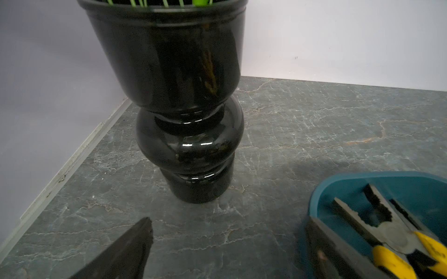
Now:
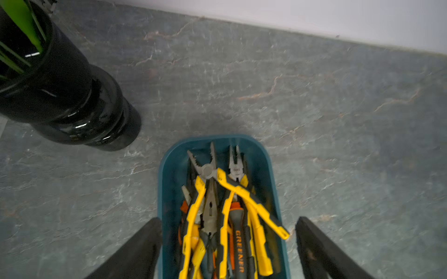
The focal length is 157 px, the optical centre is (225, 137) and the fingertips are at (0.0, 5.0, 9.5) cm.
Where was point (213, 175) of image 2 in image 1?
[415, 246]
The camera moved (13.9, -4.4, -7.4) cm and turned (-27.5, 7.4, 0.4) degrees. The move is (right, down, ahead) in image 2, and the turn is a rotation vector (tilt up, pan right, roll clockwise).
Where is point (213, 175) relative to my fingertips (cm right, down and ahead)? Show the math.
Same point in image 1: (415, 246)
Lens distortion: small
Without the rotation = (415, 246) rotated by (27.5, -7.4, -0.4) degrees = (348, 150)
Disparity in x = 348 − 213 = 135 px
Pixels from centre = 348 − 225 = 123 px
Depth = (focal length × move right − pixels from centre × move ahead) / disparity = (157 × 13.9 − 123 × (-7.4)) / 135 = (2182.3 − (-910.2)) / 135 = 3092.5 / 135 = 22.9 cm
Right of the camera ≈ -1.8 cm
Down from the camera ≈ 5.2 cm
From the fingertips = (right, down, depth) − fingertips = (-1.8, 5.2, 22.9) − (0.0, 5.0, 9.5) = (-1.8, 0.2, 13.4) cm
Would the fingertips close on that exact spot? no
